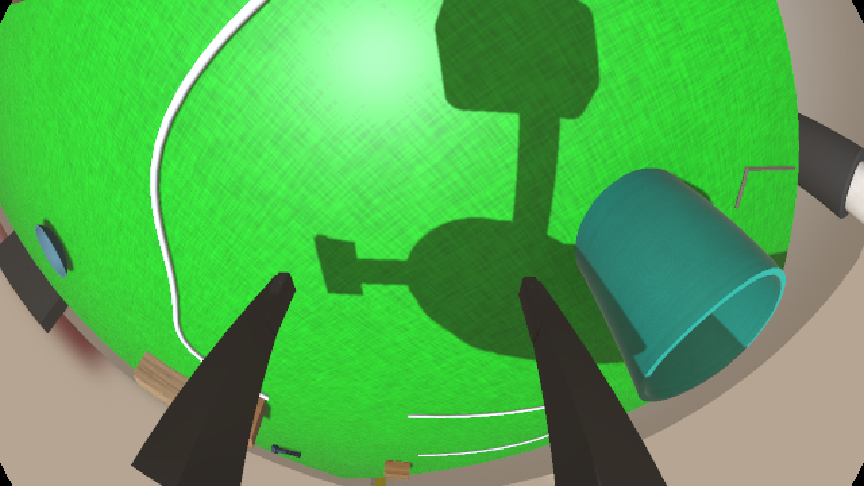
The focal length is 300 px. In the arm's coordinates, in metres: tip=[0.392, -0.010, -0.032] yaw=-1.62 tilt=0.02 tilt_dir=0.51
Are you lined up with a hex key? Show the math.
Hex key: pixel (755, 169)
Going straight down, the gripper lands at: (409, 237)
Error right in the image ≈ 0.219 m
Error up in the image ≈ 0.062 m
Image right, in the arm's axes = (cos(yaw), sin(yaw)) = (cos(-1.62), sin(-1.62)) = (-0.049, -0.999)
Image up, in the arm's axes = (-sin(yaw), cos(yaw)) = (0.999, -0.049)
Move = error right · image right + error up · image up = 0.219 · (-0.049, -0.999) + 0.062 · (0.999, -0.049) = (0.051, -0.222) m
Target = tip + move = (0.392, -0.010) + (0.051, -0.222) = (0.443, -0.232) m
Length of the move = √(0.051² + (-0.222)²) = 0.228 m
Lined up (within 0.02 m)? 0.228 ≥ 0.02, so no
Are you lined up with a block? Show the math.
Block: pixel (158, 378)
Going straight down, the gripper lands at: (409, 237)
Error right in the image ≈ -0.336 m
Error up in the image ≈ -0.206 m
Image right, in the arm's axes = (cos(yaw), sin(yaw)) = (cos(-1.62), sin(-1.62)) = (-0.049, -0.999)
Image up, in the arm's axes = (-sin(yaw), cos(yaw)) = (0.999, -0.049)
Move = error right · image right + error up · image up = -0.336 · (-0.049, -0.999) + (-0.206) · (0.999, -0.049) = (-0.189, 0.346) m
Target = tip + move = (0.392, -0.010) + (-0.189, 0.346) = (0.203, 0.336) m
Length of the move = √((-0.189)² + 0.346²) = 0.394 m
Lined up (within 0.02 m)? 0.394 ≥ 0.02, so no
